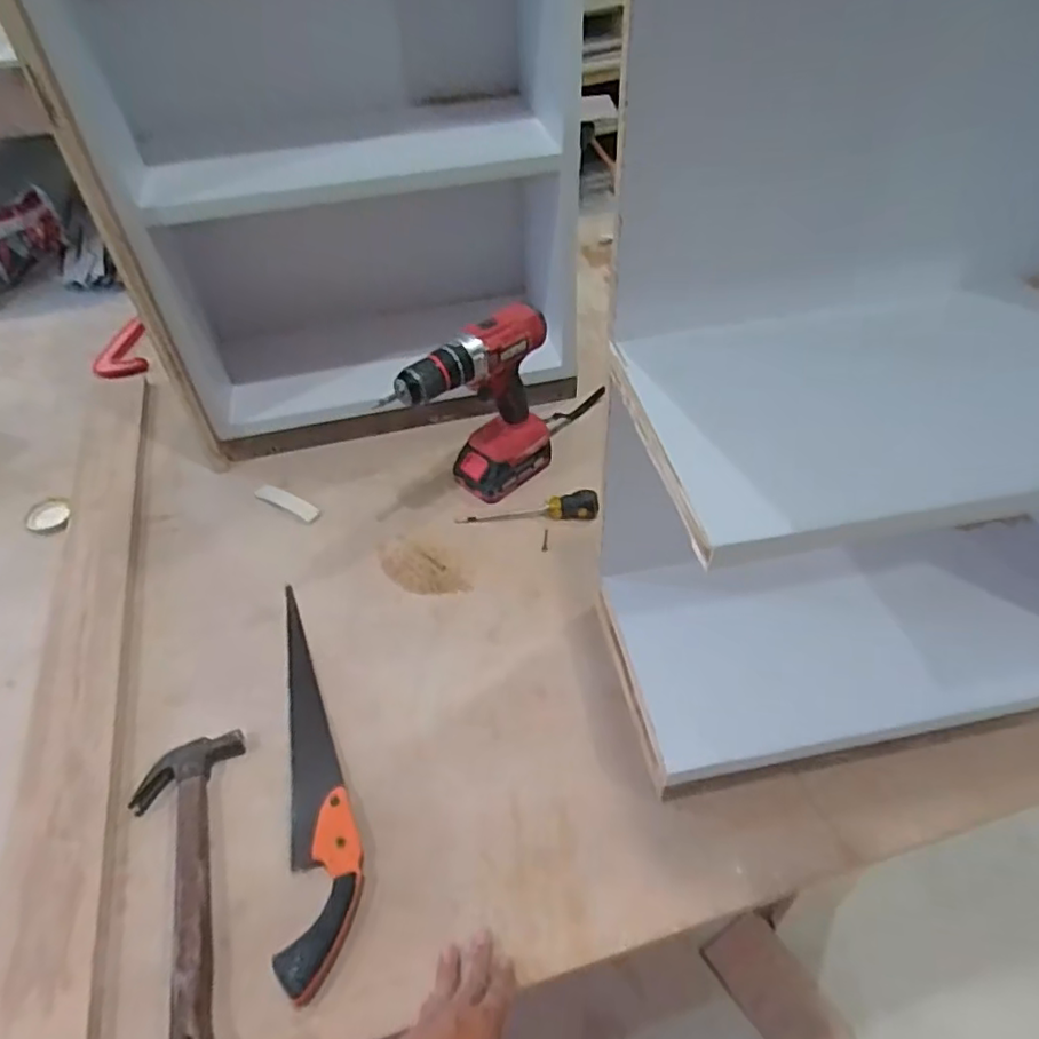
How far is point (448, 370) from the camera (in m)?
0.814
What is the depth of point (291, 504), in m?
0.909
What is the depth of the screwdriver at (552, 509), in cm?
88.3
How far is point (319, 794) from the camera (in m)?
0.653
